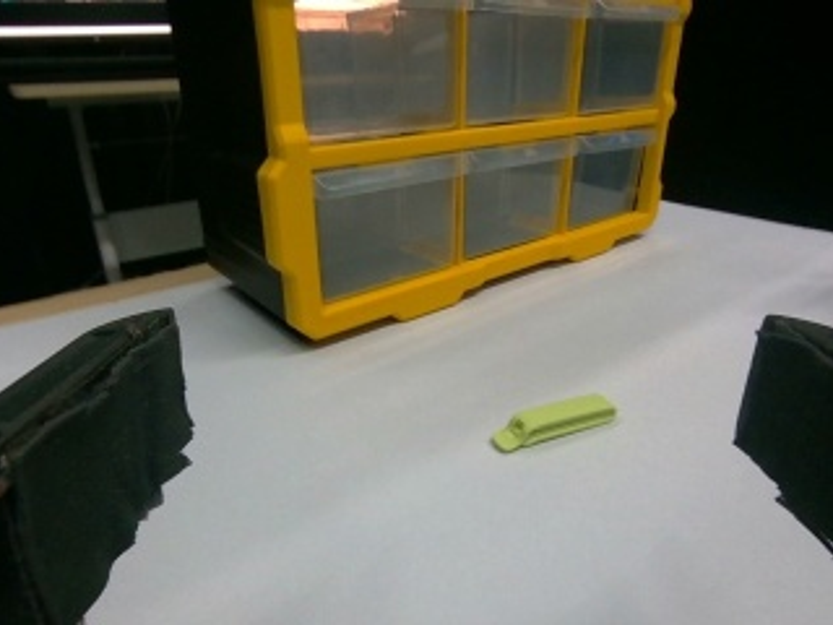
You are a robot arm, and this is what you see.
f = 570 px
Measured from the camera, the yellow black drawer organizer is 0.333m away.
